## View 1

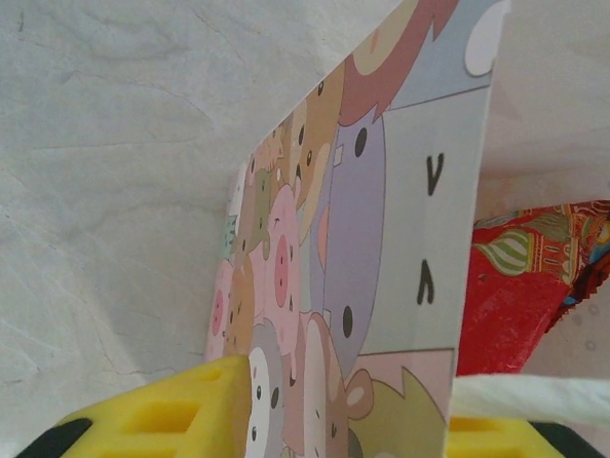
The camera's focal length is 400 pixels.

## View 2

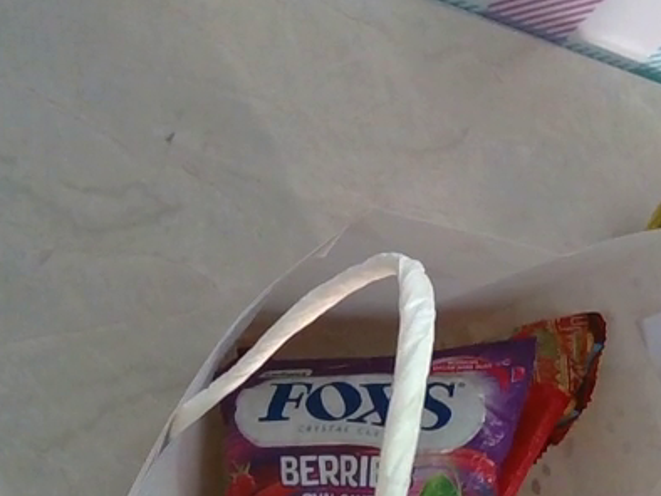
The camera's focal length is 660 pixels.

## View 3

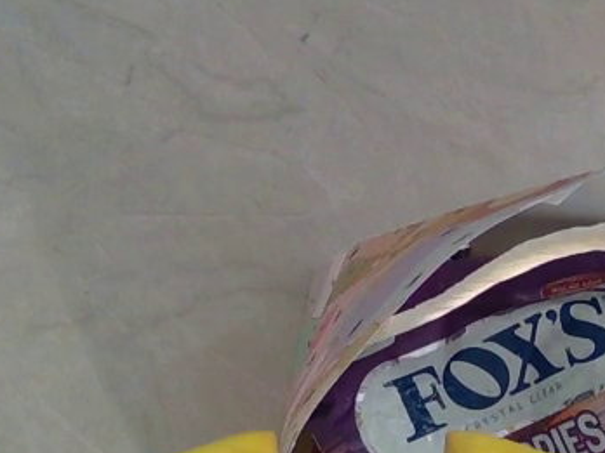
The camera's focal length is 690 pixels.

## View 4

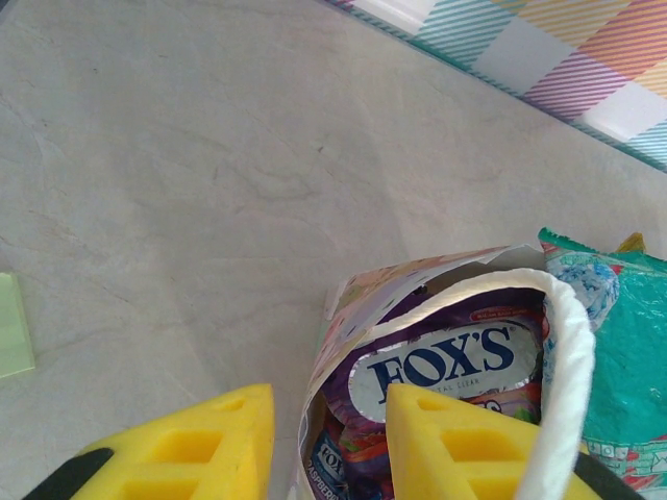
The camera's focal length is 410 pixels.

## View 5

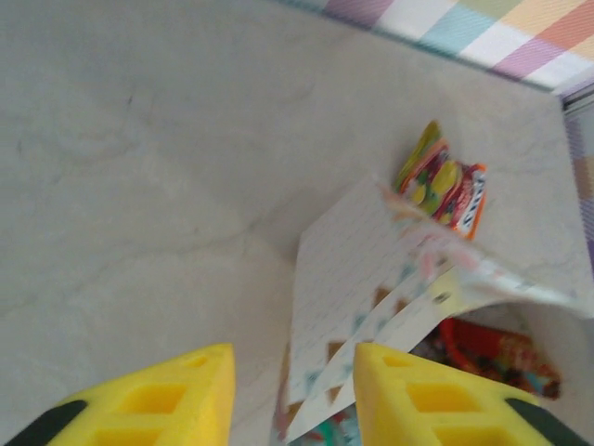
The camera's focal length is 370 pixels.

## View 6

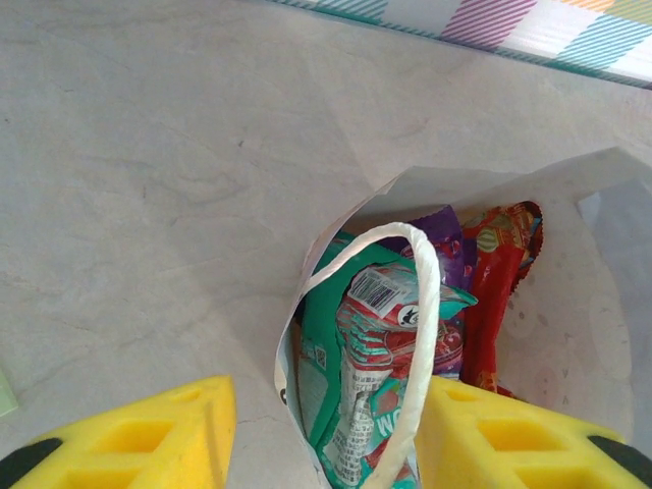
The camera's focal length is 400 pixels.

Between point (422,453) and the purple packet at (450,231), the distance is 0.17 m.
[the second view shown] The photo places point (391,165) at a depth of 0.50 m.
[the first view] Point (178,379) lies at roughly 0.08 m from the camera.
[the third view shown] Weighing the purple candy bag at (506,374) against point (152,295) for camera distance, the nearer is the purple candy bag at (506,374).
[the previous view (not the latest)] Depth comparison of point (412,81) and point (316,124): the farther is point (412,81).
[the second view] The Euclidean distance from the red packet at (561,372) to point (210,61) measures 0.34 m.
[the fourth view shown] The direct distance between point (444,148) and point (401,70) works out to 0.11 m.
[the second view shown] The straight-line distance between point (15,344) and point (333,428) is 0.22 m.
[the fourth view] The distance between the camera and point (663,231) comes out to 0.57 m.
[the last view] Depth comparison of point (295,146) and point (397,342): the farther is point (295,146).
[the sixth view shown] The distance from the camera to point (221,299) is 0.40 m.
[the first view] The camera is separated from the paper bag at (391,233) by 0.07 m.
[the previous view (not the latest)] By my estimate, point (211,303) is 0.38 m from the camera.
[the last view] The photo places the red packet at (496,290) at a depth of 0.25 m.
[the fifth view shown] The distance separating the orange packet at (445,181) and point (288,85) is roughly 0.25 m.
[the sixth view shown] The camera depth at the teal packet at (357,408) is 0.18 m.
